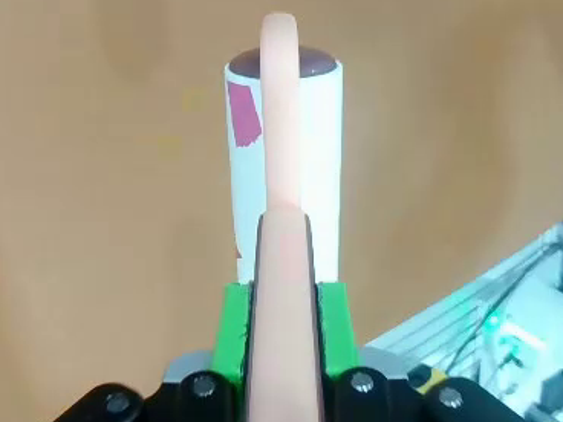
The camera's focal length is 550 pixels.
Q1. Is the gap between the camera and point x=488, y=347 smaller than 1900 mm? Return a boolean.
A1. True

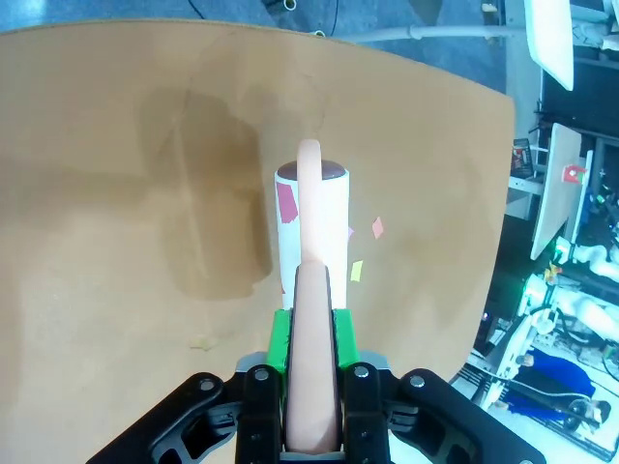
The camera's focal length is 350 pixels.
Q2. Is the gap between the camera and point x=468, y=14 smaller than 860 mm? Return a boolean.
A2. False

